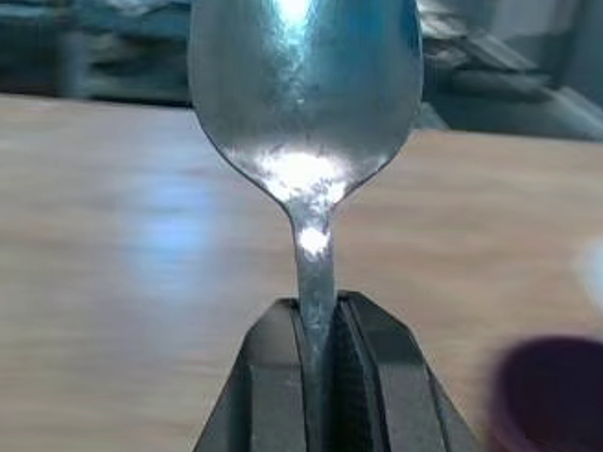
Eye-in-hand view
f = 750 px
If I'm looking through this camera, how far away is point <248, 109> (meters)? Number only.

0.123

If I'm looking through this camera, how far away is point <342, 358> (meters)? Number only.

0.089

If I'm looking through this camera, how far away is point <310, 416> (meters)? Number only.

0.088

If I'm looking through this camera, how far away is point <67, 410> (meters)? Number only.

0.275

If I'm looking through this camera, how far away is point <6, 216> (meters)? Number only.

0.393

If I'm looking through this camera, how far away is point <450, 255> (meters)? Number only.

0.428

